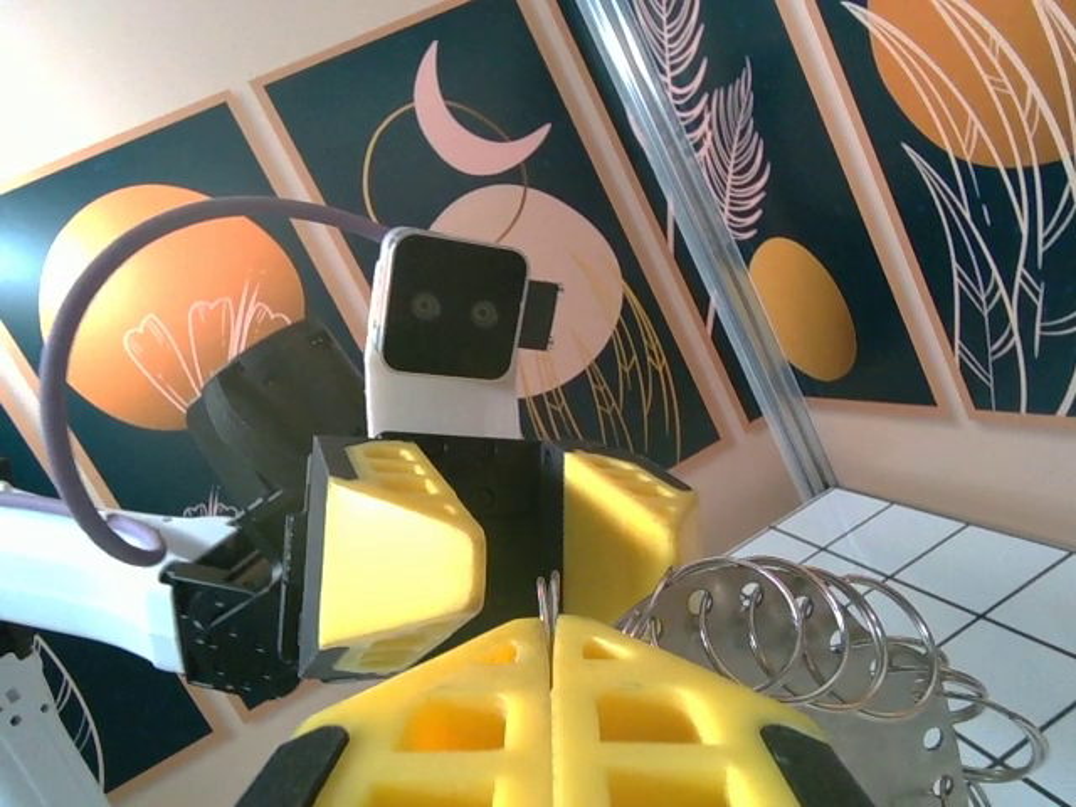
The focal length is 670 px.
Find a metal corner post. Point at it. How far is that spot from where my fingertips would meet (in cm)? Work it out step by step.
Where the fingertips would meet: pixel (552, 655), depth ~ 9.3 cm
Metal corner post: pixel (611, 24), depth ~ 77.2 cm
Ahead = object depth - fingertip depth = 77.2 - 9.3 = 67.9 cm
Right of the fingertips ~ 8.4 cm
Down from the fingertips ~ -48.7 cm
Total distance = sqrt(ahead**2 + right**2 + down**2) = sqrt(67.9**2 + 8.4**2 + (-48.7)**2) = 84.0 cm
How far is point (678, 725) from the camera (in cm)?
7.1
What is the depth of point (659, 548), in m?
0.142
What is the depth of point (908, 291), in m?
0.598
